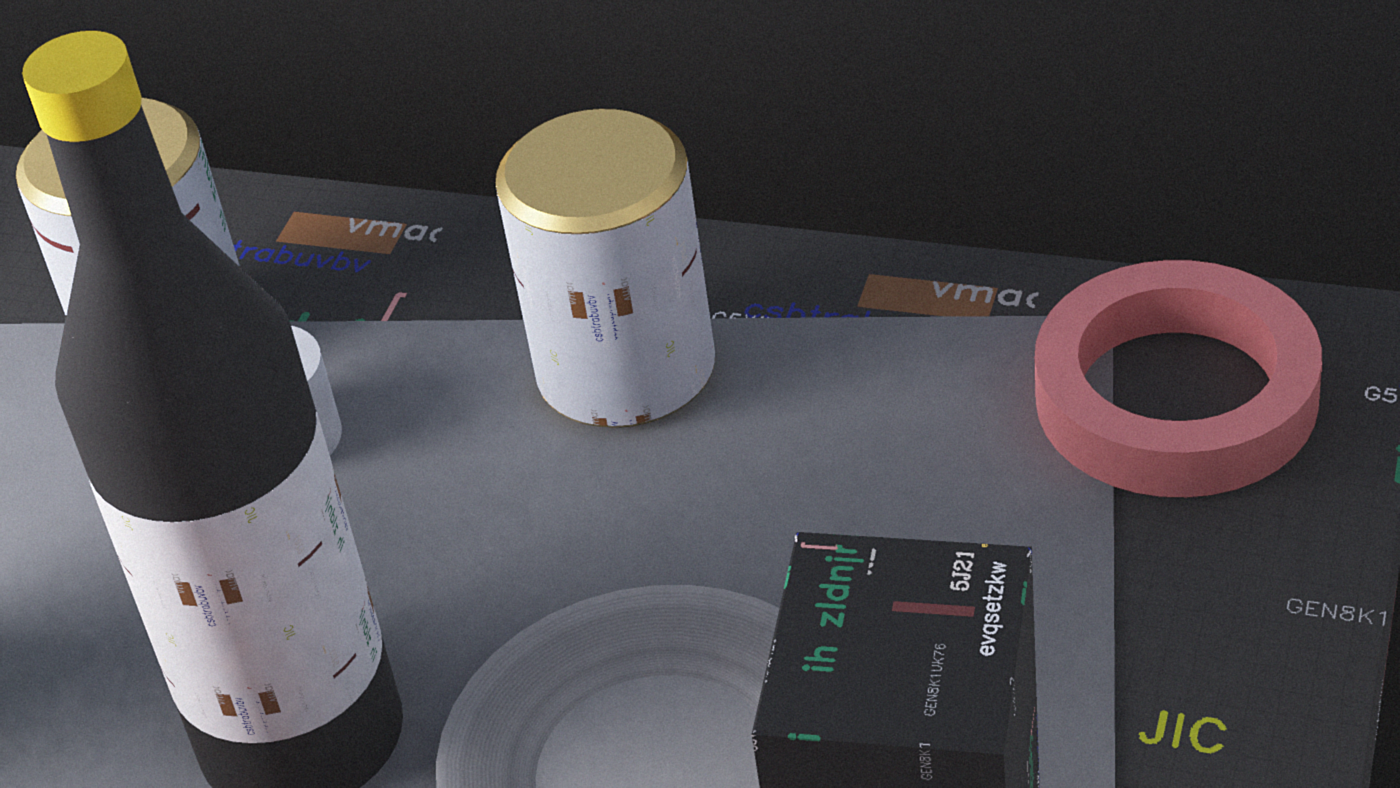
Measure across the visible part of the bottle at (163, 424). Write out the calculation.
Actual size ~ 7.4 cm
Edges: (78, 450), (307, 383)
Size in pixels = sqrt((307 - 78)**2 + (450 - 383)**2) = 239 px
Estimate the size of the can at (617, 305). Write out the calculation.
Actual size ~ 12.6 cm
Edges: (579, 112), (641, 424)
Size in pixels = sqrt((641 - 579)**2 + (424 - 112)**2) = 318 px
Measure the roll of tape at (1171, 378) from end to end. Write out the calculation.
Actual size ~ 10.8 cm
Edges: (1035, 378), (1320, 378)
Size in pixels = 1320 - 1035 = 285 px
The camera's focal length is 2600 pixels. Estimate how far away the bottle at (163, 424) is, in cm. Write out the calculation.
Distance = focal length * actual size / size in pixels = 2600 * 7.4 / 239 = 80.5 cm
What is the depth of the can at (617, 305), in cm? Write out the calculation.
Distance = focal length * actual size / size in pixels = 2600 * 12.6 / 318 = 103.0 cm
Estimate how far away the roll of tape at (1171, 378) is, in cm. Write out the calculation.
Distance = focal length * actual size / size in pixels = 2600 * 10.8 / 285 = 98.5 cm
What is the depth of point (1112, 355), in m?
1.05
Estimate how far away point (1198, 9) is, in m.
1.31
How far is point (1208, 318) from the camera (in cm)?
104.2
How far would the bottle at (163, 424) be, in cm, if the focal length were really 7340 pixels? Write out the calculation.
Distance = focal length * actual size / size in pixels = 7340 * 7.4 / 239 = 227.3 cm
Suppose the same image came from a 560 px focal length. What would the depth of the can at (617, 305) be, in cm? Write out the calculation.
Distance = focal length * actual size / size in pixels = 560 * 12.6 / 318 = 22.2 cm
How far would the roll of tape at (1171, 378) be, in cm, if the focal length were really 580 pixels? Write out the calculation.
Distance = focal length * actual size / size in pixels = 580 * 10.8 / 285 = 22.0 cm
